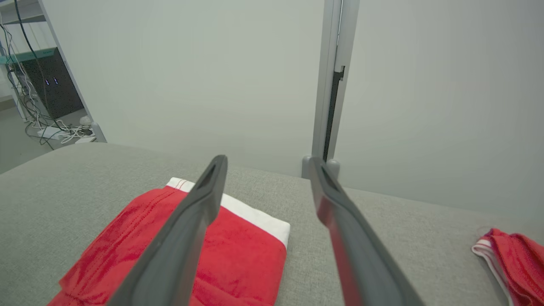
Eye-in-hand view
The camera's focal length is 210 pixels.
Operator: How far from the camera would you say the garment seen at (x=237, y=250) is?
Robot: 19.7 cm.
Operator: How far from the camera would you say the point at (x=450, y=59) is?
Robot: 40.9 cm.
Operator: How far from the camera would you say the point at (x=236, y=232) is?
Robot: 20.8 cm.
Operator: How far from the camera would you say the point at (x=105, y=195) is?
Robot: 32.1 cm.
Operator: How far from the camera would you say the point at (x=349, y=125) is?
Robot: 55.1 cm.
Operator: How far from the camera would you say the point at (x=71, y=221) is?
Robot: 27.4 cm.
